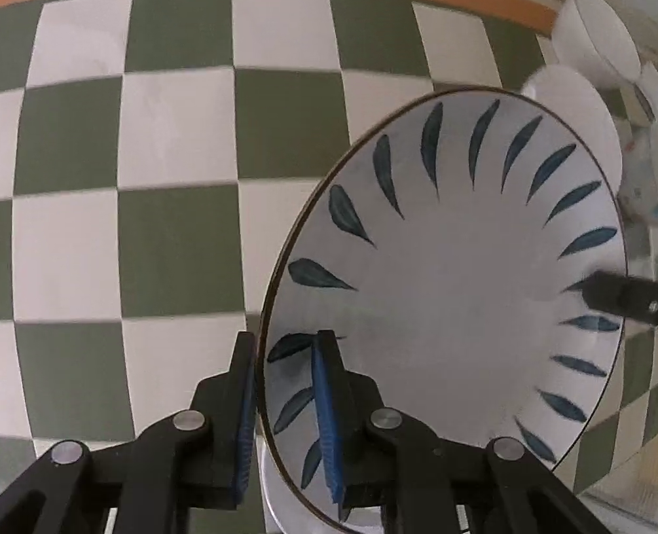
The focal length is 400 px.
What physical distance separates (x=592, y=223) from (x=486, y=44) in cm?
22.5

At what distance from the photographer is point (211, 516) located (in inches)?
8.84

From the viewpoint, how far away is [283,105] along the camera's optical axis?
9.75 inches

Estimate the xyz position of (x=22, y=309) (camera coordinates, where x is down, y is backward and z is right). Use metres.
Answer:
(0.031, -0.197, -0.189)

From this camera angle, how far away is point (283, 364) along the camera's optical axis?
0.424 feet

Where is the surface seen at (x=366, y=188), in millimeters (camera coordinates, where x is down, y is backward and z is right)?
(-25, -130, 12)

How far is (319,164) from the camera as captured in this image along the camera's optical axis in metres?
0.25

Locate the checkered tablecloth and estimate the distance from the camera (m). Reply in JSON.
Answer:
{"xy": [162, 186], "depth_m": 0.225}

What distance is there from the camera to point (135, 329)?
21.8cm

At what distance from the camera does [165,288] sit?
0.22 meters

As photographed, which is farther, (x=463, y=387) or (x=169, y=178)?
(x=169, y=178)

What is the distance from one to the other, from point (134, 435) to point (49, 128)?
0.21 meters

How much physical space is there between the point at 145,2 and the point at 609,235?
0.33 meters

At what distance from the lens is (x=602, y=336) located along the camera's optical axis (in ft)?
0.56

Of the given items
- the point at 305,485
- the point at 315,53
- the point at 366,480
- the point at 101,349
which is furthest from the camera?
the point at 315,53

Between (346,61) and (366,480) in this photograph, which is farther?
(346,61)

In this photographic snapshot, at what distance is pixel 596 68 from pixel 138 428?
0.49 meters

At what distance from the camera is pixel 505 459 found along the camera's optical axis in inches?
2.70
